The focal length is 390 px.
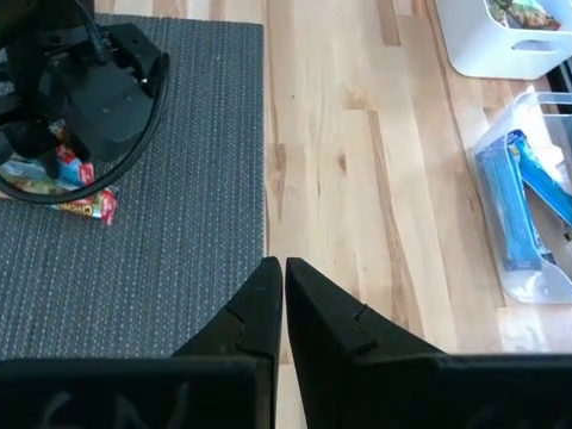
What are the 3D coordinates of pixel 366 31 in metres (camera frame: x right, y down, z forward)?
(0.099, -0.228, 0.489)

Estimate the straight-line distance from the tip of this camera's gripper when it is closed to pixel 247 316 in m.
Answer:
0.040

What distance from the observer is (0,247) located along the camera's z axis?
32.7cm

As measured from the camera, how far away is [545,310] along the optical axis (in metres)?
0.400

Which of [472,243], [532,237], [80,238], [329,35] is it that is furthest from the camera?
[329,35]

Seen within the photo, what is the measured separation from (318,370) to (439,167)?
0.402 metres

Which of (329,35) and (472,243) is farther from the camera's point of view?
(329,35)

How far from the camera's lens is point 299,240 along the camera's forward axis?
381mm

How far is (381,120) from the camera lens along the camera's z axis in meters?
0.446

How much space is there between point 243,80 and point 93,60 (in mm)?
212

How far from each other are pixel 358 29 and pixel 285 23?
0.092 m

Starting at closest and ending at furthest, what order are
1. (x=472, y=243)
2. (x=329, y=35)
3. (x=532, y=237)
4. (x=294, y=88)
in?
(x=532, y=237)
(x=472, y=243)
(x=294, y=88)
(x=329, y=35)

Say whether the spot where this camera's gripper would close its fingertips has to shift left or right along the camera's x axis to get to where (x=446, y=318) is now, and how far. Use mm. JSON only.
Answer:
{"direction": "right", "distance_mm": 149}

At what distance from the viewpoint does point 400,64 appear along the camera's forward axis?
479 mm

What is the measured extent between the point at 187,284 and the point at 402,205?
231 millimetres

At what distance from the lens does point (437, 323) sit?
37.6cm

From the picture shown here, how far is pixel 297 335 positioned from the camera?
92 millimetres

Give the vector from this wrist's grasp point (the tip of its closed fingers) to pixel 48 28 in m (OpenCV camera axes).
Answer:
(-0.143, -0.129, 0.107)

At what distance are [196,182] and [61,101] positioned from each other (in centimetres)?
15.8

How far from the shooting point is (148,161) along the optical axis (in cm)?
38.1

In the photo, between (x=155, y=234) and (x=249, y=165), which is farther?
(x=249, y=165)

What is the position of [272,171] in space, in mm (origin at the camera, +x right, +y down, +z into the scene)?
(-15, -45, 401)

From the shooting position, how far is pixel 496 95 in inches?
19.17

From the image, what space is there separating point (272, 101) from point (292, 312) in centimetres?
36.9

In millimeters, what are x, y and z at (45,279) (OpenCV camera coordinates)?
(-213, 58, 326)

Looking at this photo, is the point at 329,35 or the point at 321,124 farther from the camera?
the point at 329,35

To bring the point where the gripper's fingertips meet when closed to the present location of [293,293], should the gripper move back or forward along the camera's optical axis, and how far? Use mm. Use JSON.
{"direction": "back", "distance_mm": 19}
